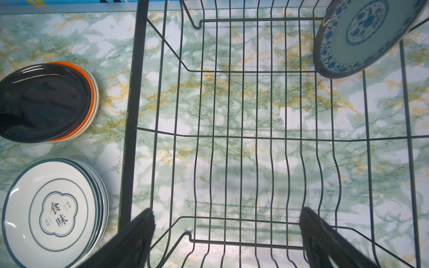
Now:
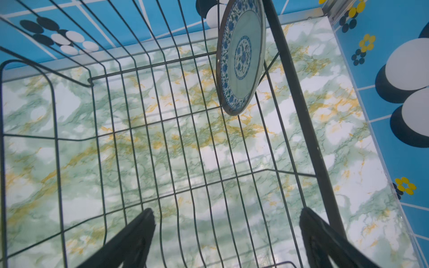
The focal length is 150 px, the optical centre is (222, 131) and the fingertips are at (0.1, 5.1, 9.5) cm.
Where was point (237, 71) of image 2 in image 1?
[351, 37]
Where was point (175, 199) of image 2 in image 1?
[250, 144]
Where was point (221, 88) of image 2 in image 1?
[318, 54]
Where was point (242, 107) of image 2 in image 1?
[350, 72]
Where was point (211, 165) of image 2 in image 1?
[289, 125]
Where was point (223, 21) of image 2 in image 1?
out of view
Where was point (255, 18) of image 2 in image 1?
out of view
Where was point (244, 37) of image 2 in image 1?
[379, 0]
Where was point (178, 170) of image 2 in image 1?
[258, 120]
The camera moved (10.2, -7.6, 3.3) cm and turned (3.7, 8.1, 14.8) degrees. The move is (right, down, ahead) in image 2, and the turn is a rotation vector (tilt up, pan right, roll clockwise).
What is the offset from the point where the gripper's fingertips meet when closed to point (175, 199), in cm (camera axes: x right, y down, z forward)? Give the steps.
Match in image 1: (250, 144)
Lens distortion: small
Corrected for the turn = (250, 144) rotated by (-3.7, -8.1, -14.8) degrees = (232, 149)
Shift in x = 232 - 175 = 57 px
Pixels from centre = 232 - 222 = 10 px
Depth = (focal length * move right - pixels from centre * move ahead) / shift = (150 * 10.2 - 10 * 3.3) / 57 = (1530 - 33) / 57 = 1497 / 57 = 26.3 cm
Right of the camera: about -8.4 cm
Down from the camera: about 11.2 cm
From the fingertips = (right, down, depth) - fingertips = (-8.4, 11.2, 26.3) - (0.1, 5.1, 9.5) = (-8.5, 6.1, 16.8) cm
Between the fingers? no
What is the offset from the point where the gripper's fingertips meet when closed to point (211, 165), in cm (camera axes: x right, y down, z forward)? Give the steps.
Match in image 1: (289, 125)
Lens distortion: small
Corrected for the turn = (289, 125) rotated by (-3.7, -8.1, -14.8) degrees = (263, 121)
Shift in x = 263 - 211 = 52 px
Pixels from centre = 263 - 222 = 41 px
Depth = (focal length * move right - pixels from centre * move ahead) / shift = (150 * 10.2 - 41 * 3.3) / 52 = (1530 - 135.3) / 52 = 1394.7 / 52 = 26.8 cm
Right of the camera: about -1.9 cm
Down from the camera: about 5.8 cm
From the fingertips = (right, down, depth) - fingertips = (-1.9, 5.8, 26.8) - (0.1, 5.1, 9.5) = (-2.0, 0.7, 17.3) cm
Between the fingers? no
